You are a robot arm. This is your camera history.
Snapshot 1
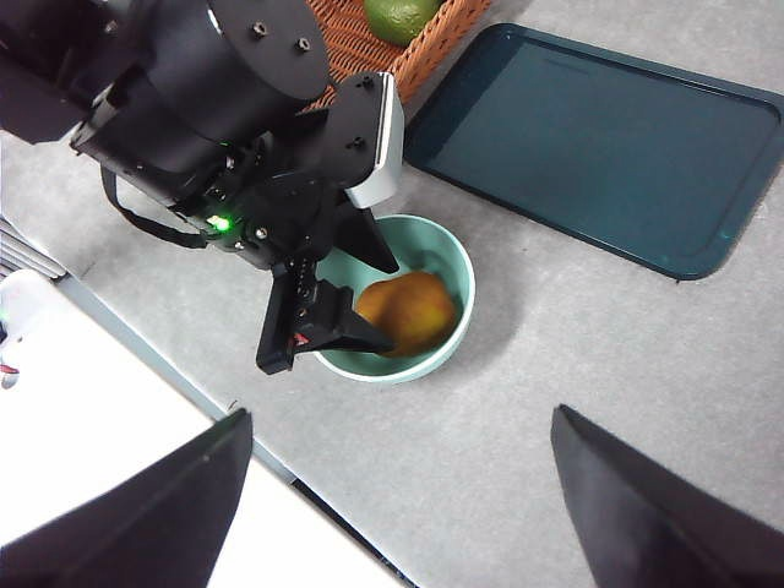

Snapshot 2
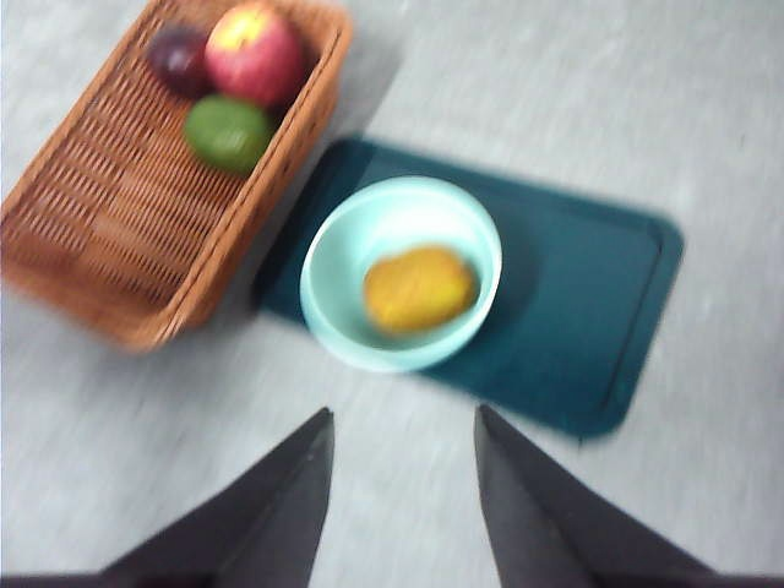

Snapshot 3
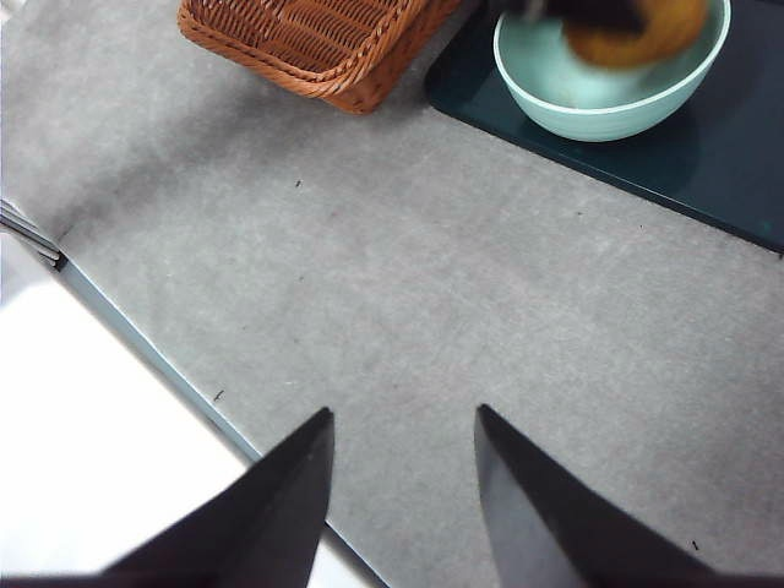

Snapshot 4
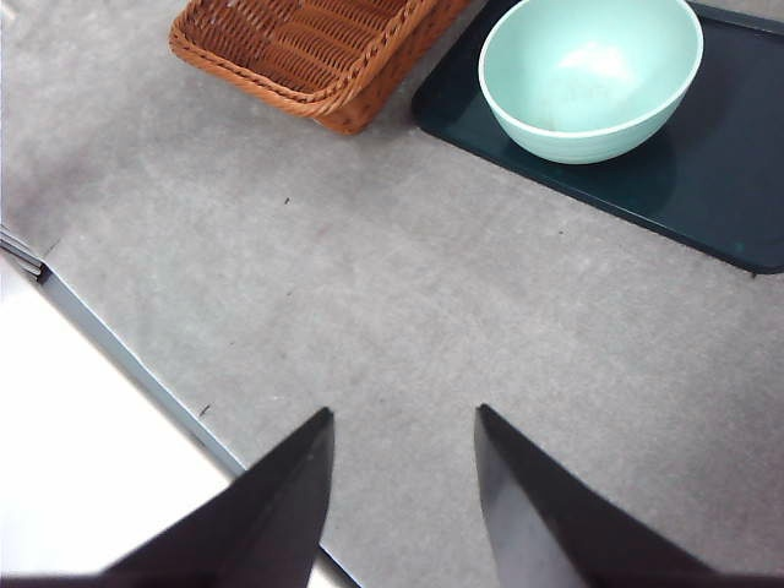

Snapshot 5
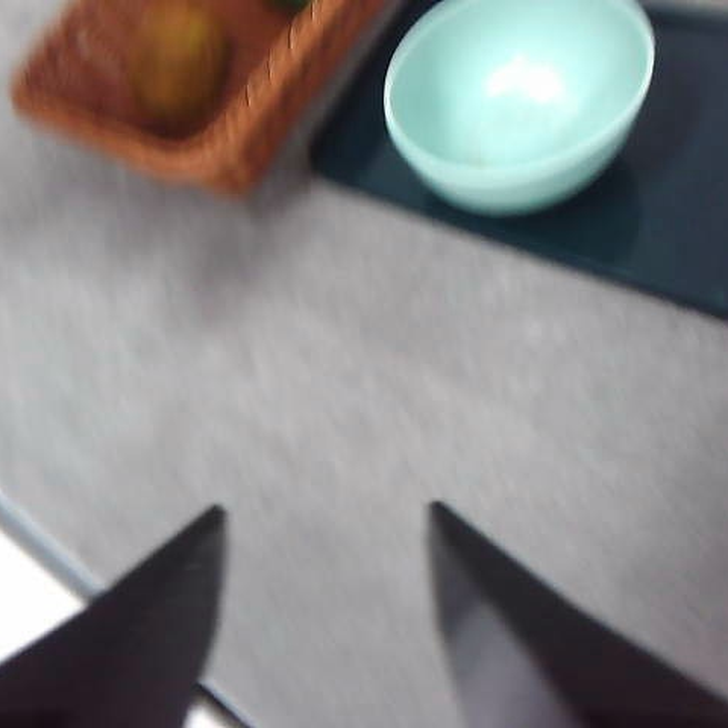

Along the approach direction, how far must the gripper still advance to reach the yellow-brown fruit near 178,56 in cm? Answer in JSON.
{"answer_cm": 34.6}
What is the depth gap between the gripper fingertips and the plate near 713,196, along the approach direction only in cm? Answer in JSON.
{"answer_cm": 22.2}
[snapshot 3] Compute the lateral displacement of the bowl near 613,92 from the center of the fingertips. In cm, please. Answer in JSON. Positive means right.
{"right_cm": 13.0}
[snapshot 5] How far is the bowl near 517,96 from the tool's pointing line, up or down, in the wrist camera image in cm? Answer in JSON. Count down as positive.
{"down_cm": -7.2}
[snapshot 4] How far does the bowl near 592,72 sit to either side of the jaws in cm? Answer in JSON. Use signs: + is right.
{"right_cm": 12.5}
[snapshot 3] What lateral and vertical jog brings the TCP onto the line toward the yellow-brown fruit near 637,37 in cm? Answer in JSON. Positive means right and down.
{"right_cm": 12.6, "down_cm": -9.2}
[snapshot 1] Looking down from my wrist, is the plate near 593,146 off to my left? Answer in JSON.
{"answer": false}
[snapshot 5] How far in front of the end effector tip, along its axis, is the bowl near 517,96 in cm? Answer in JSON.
{"answer_cm": 29.3}
